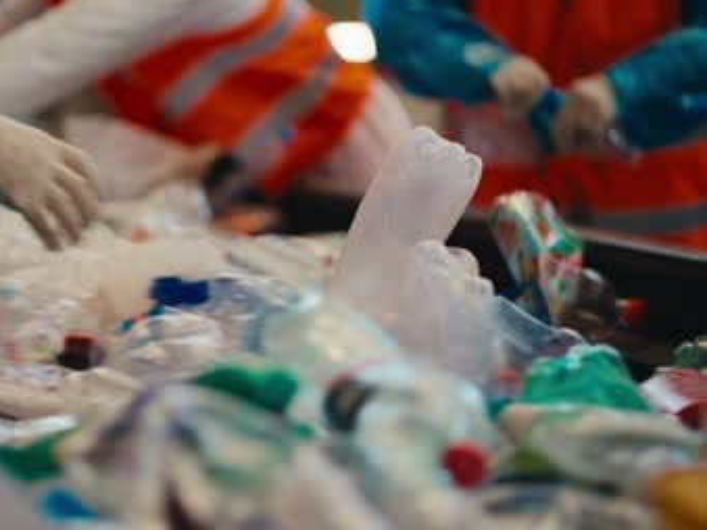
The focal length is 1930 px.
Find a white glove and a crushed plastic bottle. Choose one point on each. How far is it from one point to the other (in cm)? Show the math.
White glove: at (32, 176), depth: about 223.0 cm
Crushed plastic bottle: at (401, 218), depth: about 210.7 cm
Offset in the image plane: about 41.7 cm
Depth offset = 223.0 - 210.7 = 12.3 cm
Distance = sqrt(offset in the image plane^2 + depth offset^2) = sqrt(41.7^2 + 12.3^2) = 43.5 cm
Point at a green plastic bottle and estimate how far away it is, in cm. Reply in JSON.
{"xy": [582, 380], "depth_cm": 176.9}
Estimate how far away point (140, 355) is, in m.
1.92
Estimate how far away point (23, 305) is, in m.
2.31
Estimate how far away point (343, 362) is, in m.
1.66
